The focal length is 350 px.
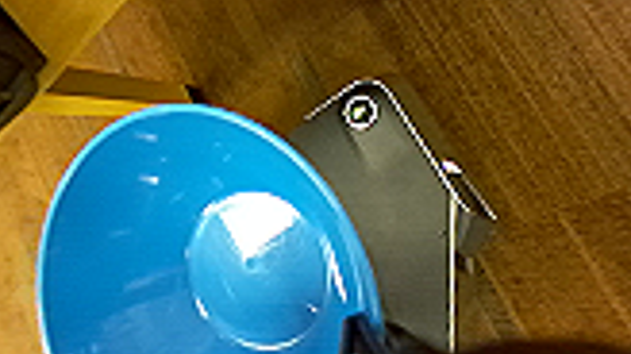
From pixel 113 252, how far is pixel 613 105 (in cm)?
82.9

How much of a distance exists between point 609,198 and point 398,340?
0.785 meters

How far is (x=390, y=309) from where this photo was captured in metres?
0.561

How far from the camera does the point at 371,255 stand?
22.69 inches

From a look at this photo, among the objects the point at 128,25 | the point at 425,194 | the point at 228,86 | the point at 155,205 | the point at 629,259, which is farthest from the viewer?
the point at 128,25

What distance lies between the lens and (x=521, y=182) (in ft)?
2.401

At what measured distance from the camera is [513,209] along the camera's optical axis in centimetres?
74.5

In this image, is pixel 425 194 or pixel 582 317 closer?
pixel 425 194

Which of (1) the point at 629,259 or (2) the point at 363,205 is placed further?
(1) the point at 629,259

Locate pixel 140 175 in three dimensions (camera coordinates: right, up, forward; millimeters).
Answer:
(-89, 1, 178)

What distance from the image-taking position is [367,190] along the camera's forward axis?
0.573 metres

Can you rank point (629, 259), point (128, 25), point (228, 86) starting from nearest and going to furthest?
point (629, 259), point (228, 86), point (128, 25)

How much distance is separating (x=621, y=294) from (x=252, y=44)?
40.65 inches

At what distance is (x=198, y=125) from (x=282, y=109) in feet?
2.711

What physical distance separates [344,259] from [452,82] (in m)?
0.734

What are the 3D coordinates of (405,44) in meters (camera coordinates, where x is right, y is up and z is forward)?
(0.207, 0.304, 0.795)

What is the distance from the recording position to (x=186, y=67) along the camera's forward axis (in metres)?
1.109

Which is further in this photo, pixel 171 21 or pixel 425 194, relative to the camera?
pixel 171 21

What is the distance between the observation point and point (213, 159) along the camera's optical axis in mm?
177

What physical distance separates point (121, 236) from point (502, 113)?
0.754 meters

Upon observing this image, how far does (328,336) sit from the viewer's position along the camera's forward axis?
16.9cm

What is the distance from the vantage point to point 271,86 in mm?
971

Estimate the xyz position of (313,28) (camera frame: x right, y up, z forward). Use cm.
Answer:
(-0.5, 38.1, 89.3)
